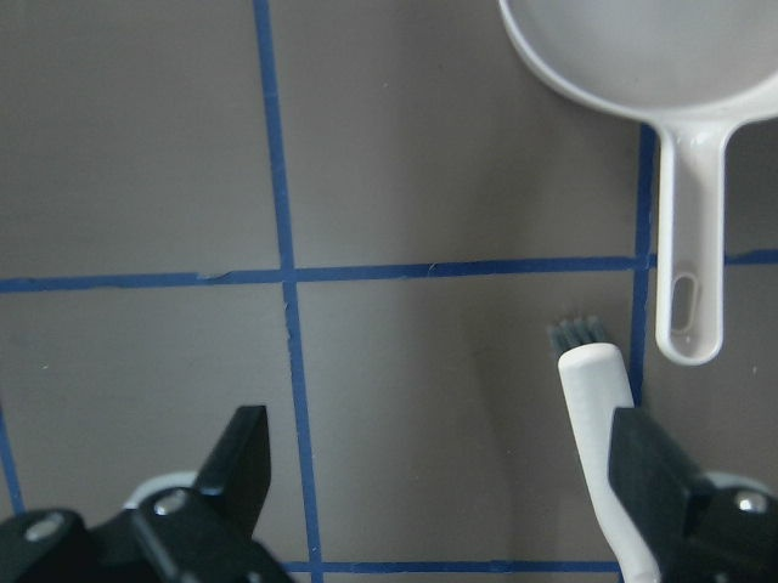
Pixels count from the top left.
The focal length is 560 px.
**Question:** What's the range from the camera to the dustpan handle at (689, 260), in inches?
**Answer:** Roughly 12.0 inches from the viewpoint.

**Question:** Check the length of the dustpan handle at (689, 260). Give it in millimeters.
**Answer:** About 137 millimeters, I think.

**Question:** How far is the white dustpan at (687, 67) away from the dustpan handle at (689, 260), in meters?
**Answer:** Around 0.137 meters, point to point.

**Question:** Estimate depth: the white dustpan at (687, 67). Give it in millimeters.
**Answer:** Maybe 355 millimeters.

